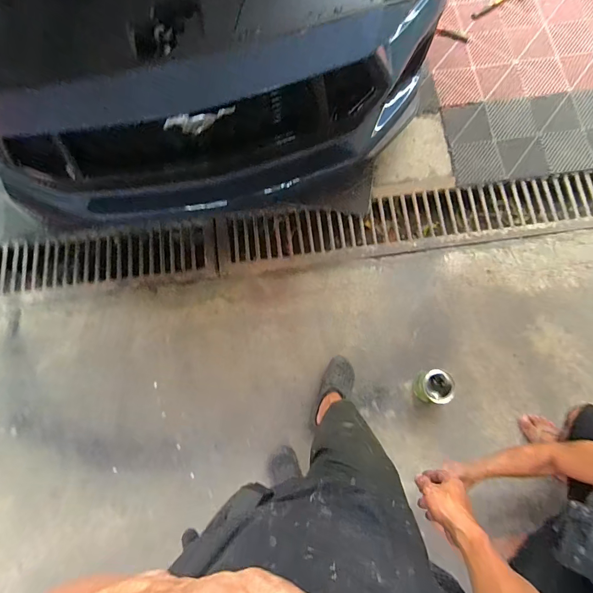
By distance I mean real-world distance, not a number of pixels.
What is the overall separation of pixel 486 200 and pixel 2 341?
2.157 m

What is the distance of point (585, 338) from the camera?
139.7cm

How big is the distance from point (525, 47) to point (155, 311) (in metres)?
2.223

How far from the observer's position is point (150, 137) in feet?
3.568

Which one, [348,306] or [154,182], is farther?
[348,306]

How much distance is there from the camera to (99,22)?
3.693ft

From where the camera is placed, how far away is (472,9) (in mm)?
1891

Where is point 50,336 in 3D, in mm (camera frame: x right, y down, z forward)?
(-1002, 162, 1473)

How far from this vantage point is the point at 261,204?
158.3 cm

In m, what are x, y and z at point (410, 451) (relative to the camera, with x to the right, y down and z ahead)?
(0.405, 0.548, 1.278)

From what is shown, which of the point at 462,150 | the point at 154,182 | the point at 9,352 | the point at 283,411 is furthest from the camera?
the point at 462,150

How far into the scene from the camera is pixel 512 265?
1.508 metres

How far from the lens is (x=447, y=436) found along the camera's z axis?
1292mm

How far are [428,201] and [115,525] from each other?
180.4cm

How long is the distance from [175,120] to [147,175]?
0.866ft

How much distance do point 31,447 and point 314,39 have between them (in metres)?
1.681

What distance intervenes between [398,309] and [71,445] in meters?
1.370

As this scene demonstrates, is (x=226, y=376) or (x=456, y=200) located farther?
(x=456, y=200)

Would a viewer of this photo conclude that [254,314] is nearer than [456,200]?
Yes

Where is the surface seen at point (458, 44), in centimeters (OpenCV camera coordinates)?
(82.7, -128.3, 183.2)

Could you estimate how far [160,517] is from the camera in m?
1.307

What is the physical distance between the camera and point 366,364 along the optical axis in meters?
1.391

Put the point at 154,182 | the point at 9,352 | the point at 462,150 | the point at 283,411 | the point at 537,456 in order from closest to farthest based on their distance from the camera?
1. the point at 537,456
2. the point at 154,182
3. the point at 283,411
4. the point at 9,352
5. the point at 462,150
